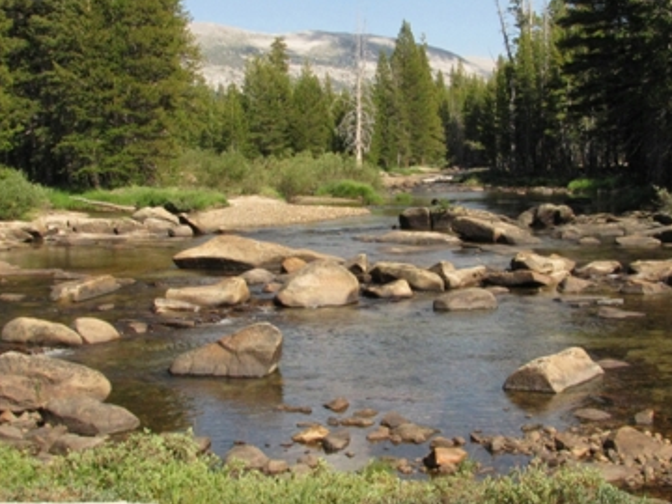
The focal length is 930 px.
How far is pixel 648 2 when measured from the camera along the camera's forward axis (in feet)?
133

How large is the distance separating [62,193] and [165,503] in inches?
1475

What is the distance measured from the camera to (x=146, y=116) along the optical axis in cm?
4505

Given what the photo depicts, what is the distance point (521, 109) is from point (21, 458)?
66570mm

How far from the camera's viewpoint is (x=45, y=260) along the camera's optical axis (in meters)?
28.2

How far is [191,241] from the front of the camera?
110 ft

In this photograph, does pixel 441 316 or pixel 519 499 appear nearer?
pixel 519 499

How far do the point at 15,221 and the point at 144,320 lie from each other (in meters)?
19.7

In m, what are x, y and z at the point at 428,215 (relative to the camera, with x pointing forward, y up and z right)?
(34.50, 1.36, 3.46)

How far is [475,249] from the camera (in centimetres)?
2874

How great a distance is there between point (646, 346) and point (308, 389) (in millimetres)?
6110

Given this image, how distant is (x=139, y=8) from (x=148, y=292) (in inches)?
1032

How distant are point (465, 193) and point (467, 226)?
29760mm

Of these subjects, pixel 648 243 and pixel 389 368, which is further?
pixel 648 243

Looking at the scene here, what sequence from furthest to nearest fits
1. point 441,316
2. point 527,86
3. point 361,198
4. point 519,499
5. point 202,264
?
point 527,86
point 361,198
point 202,264
point 441,316
point 519,499

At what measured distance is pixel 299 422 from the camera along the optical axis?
11917mm

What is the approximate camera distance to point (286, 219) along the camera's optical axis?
1608 inches

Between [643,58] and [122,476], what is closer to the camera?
[122,476]

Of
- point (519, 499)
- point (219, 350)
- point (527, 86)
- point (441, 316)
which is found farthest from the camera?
point (527, 86)

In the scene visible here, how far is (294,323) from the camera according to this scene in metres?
18.1

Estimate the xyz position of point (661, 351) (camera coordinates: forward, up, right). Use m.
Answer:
(15.29, -1.66, 5.41)

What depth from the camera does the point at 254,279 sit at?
2282 centimetres

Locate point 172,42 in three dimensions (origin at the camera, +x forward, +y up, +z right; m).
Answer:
(45.50, 10.34, -8.03)
